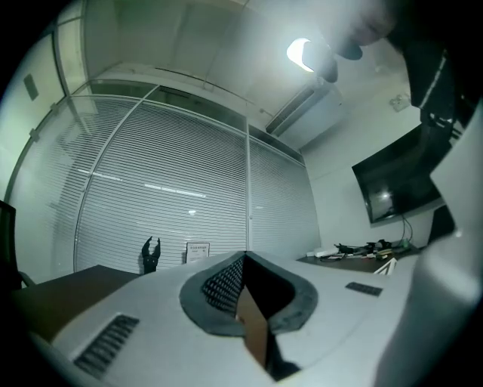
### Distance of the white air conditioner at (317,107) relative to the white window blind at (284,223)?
63.9 inches

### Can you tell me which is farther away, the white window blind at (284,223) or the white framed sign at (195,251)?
the white window blind

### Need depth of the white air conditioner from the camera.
46.8 inches

